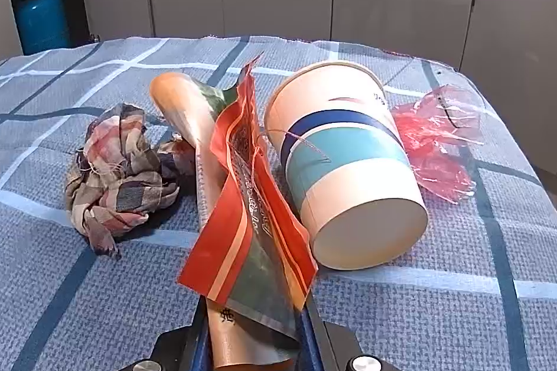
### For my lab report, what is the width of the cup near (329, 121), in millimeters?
Approximately 53 millimeters.

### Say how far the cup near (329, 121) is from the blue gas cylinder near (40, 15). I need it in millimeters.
Just about 1902 millimeters.

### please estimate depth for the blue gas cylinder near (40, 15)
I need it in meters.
Its depth is about 1.410 meters.

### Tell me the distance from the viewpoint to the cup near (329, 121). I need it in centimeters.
The cup near (329, 121) sits about 15.4 centimeters away.

